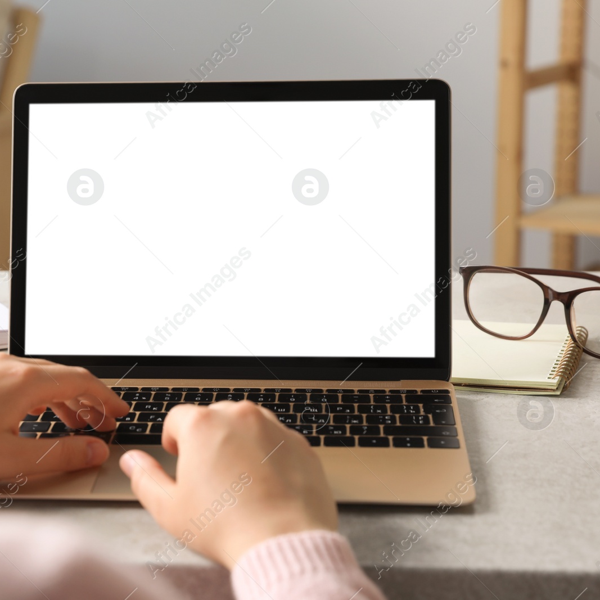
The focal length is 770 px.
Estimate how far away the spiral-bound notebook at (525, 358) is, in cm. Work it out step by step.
Endpoints: (452, 354), (580, 360)
Actual size ≈ 11.5 cm
Size in the image = √((580 − 452)² + (360 − 354)²) = 128 px
Depth = focal length × actual size / size in the image = 770 × 11.5 / 128 = 69.2 cm
